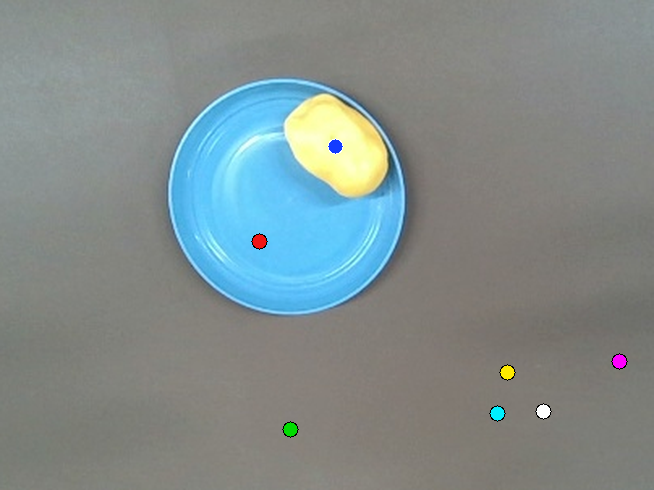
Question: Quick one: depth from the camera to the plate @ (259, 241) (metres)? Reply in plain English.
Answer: 0.562 m or so.

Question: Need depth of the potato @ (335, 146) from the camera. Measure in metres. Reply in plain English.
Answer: It's roughly 0.493 m from the lens.

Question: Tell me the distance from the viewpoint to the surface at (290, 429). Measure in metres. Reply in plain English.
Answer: I'd say 0.598 m.

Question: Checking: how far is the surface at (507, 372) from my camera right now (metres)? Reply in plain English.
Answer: I'd estimate 0.575 m.

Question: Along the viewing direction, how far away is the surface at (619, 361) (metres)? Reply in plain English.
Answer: 0.566 m.

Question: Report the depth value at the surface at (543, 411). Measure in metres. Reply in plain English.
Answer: Looks like 0.580 m.

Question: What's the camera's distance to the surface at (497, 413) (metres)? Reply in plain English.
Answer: That's 0.582 m.

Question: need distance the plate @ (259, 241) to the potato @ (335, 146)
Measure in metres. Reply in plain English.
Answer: Best guess: 0.121 m.

